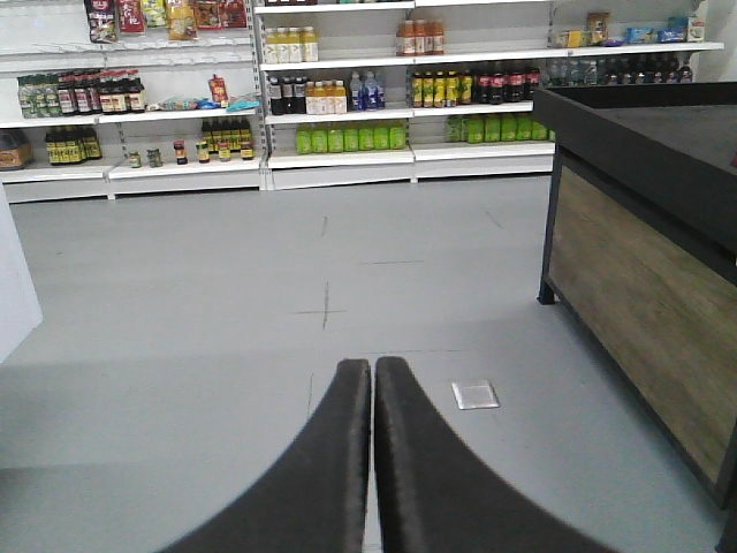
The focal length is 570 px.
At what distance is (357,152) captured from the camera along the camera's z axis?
368.1 cm

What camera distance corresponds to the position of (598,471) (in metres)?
1.362

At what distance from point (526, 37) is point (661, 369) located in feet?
9.418

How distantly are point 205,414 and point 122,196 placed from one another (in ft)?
7.774

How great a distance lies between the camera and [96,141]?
146.51 inches

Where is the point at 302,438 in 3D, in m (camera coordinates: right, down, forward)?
(-0.009, 0.026, 0.084)

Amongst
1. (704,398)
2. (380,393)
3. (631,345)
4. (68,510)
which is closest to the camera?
(380,393)

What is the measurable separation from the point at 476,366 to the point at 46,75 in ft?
10.570

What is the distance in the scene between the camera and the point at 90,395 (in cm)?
172.0

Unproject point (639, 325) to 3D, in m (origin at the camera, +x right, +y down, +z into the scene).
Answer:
(0.678, 0.166, 1.419)

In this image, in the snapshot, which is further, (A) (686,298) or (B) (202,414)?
(B) (202,414)

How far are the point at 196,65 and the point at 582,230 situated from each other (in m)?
2.816

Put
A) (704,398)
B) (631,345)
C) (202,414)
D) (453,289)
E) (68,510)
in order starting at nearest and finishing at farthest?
1. (704,398)
2. (68,510)
3. (631,345)
4. (202,414)
5. (453,289)

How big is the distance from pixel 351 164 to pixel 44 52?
2.006 metres

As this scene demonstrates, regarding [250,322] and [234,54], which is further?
[234,54]

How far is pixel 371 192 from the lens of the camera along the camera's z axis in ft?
11.272

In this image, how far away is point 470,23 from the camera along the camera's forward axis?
11.781ft

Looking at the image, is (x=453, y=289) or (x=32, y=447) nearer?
(x=32, y=447)

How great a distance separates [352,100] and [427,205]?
2.856 feet

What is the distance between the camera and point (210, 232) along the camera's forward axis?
2.951 metres

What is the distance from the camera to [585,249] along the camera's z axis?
1.705 m

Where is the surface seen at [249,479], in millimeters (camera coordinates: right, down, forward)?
(-281, 535, 1386)

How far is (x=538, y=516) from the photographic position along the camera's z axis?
0.064 metres
